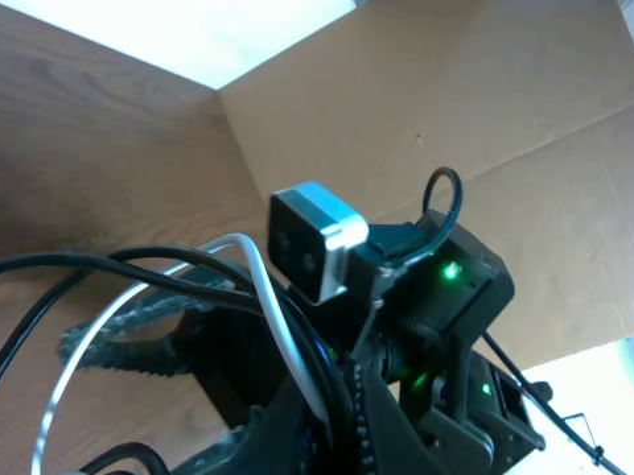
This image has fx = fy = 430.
Prompt: The surface at (x=336, y=206) or the surface at (x=494, y=145): which one is nearer the camera?
Response: Between the surface at (x=336, y=206) and the surface at (x=494, y=145), the one more in the foreground is the surface at (x=336, y=206).

Prompt: For my depth test, please say which of the surface at (x=609, y=375) and the surface at (x=480, y=223) is the farther object.
Response: Ranking the surface at (x=609, y=375) and the surface at (x=480, y=223) by depth, the farther comes out as the surface at (x=609, y=375).

Prompt: What distance separates the surface at (x=480, y=223) from the surface at (x=28, y=198)?
Response: A string stretched from the surface at (x=480, y=223) to the surface at (x=28, y=198) would measure 735 mm.

Prompt: Measure the surface at (x=489, y=78) to the surface at (x=336, y=206), straight line.
Response: Measured point to point, the surface at (x=489, y=78) and the surface at (x=336, y=206) are 759 mm apart.

Prompt: does the surface at (x=340, y=127) sit closer to the lens than the surface at (x=28, y=198) does
Reply YES or NO.
Response: NO

Prompt: Can you estimate how far the surface at (x=609, y=375) is from the surface at (x=494, y=145)?
Response: The actual distance between the surface at (x=494, y=145) and the surface at (x=609, y=375) is close to 2813 mm.

